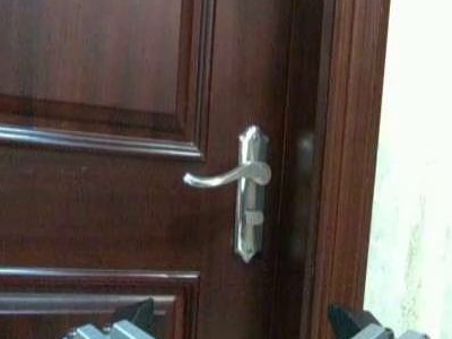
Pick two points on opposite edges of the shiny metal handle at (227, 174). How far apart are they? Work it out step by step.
True size ≈ 12.3 cm
Endpoints: (183, 177), (270, 172)
Apparent size = sqrt((270 - 183)^2 + (177 - 172)^2) = 87 px
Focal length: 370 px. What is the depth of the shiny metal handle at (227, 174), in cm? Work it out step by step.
Depth = focal length * true size / apparent size = 370 * 12.3 / 87 = 52.3 cm
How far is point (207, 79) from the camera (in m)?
0.515
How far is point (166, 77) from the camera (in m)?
0.503
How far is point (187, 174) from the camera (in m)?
0.510
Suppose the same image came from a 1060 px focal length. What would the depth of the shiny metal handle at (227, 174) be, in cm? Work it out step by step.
Depth = focal length * true size / apparent size = 1060 * 12.3 / 87 = 149.9 cm
